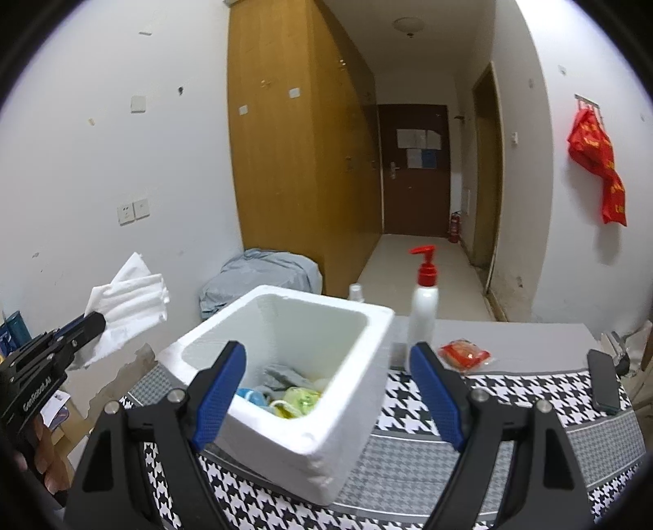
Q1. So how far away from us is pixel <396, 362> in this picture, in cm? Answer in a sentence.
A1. Pixel <396, 362> sits 39.0 centimetres from the camera.

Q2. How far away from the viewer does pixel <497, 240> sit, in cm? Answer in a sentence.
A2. The camera is separated from pixel <497, 240> by 170.0 centimetres.

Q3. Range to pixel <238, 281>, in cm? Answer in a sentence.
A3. Pixel <238, 281> sits 131.7 centimetres from the camera.

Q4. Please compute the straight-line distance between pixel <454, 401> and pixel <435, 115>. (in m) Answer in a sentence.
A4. The estimated distance from pixel <435, 115> to pixel <454, 401> is 3.937 metres.

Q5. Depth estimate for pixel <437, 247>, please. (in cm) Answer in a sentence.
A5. The distance between the lens and pixel <437, 247> is 315.2 centimetres.

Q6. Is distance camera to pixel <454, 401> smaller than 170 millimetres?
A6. yes

